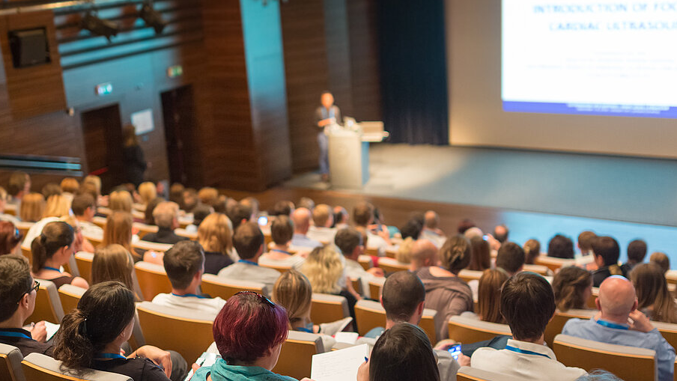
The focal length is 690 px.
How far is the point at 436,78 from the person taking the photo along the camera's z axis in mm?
13122

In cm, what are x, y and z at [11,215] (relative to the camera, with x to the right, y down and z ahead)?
(-328, 25, 692)

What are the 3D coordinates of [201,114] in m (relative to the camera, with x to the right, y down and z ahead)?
(-2.18, -1.22, 11.06)

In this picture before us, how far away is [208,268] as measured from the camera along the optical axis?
4.89 m

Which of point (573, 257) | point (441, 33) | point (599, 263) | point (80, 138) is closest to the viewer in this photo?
point (599, 263)

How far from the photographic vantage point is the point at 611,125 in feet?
38.2

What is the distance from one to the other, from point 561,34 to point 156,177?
22.2 ft

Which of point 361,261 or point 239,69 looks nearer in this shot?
point 361,261

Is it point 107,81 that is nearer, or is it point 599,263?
point 599,263

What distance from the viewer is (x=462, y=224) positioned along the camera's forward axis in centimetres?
735

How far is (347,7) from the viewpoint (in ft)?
41.6

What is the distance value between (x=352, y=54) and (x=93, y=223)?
7733 mm

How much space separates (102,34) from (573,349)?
7717mm

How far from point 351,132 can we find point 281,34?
84.0 inches

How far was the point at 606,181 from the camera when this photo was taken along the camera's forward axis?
1043 centimetres

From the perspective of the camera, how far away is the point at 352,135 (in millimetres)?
10293

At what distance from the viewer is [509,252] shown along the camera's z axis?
494 cm

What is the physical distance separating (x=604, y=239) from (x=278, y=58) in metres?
7.01

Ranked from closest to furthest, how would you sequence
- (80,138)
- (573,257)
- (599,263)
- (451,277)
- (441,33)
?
(451,277)
(599,263)
(573,257)
(80,138)
(441,33)

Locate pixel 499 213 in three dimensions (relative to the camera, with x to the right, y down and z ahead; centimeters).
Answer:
(218, 32, 948)

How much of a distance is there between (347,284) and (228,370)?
87.9 inches

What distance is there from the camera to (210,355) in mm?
2946

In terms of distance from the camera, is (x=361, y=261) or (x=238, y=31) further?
(x=238, y=31)
